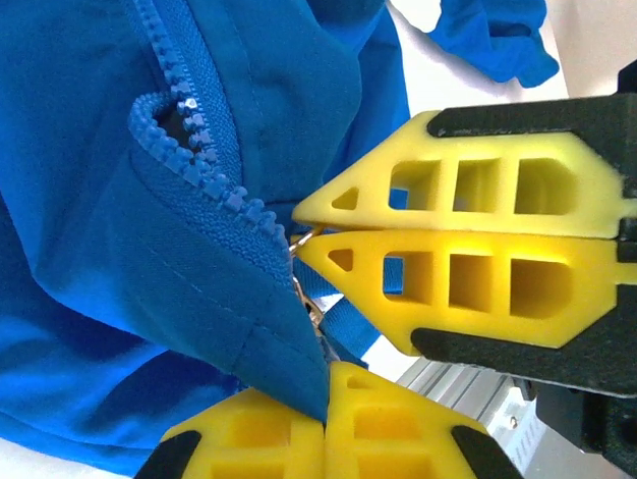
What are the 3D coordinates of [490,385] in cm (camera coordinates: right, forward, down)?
(14.4, 33.1, 12.2)

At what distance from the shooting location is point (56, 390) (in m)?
0.113

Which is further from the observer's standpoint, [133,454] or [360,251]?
[133,454]

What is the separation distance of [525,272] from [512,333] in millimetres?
11

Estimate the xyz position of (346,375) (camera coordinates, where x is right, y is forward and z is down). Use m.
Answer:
(0.006, 0.084, 0.029)

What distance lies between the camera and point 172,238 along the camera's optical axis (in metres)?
0.075

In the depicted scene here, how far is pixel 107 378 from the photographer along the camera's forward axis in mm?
120

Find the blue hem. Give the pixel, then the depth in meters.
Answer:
(263, 340), 0.073 meters

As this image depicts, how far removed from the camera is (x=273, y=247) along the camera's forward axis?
3.01 inches

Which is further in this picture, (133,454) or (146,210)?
(133,454)

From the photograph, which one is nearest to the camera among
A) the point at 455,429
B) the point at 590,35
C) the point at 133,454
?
the point at 455,429

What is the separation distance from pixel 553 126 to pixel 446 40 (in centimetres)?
29.4

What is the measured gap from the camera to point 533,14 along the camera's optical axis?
374 millimetres

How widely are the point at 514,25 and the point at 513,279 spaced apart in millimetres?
382

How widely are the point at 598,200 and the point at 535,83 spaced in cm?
41.2

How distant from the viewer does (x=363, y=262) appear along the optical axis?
8.1 cm

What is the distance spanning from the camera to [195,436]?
64 millimetres

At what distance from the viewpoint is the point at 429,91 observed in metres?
0.315
